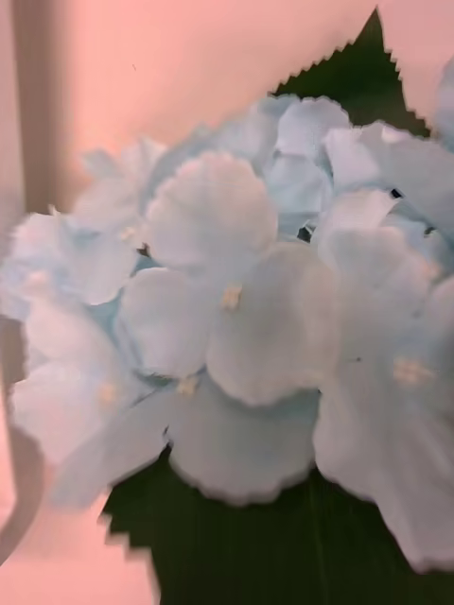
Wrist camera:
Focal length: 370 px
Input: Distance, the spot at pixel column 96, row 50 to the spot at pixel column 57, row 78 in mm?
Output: 18 millimetres
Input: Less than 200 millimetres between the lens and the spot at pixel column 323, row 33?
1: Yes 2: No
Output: 1
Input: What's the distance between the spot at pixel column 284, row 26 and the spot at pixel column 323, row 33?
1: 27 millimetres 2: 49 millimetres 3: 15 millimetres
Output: 3
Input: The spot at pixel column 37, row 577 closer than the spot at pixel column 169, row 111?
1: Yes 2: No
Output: 2
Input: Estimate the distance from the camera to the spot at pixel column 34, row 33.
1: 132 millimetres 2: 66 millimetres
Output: 1
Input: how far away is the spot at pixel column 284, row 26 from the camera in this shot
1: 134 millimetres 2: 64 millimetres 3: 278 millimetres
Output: 1
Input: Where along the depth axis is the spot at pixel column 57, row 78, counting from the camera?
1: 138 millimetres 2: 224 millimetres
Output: 1
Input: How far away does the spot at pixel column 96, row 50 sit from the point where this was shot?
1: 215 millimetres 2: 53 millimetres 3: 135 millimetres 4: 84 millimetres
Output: 3
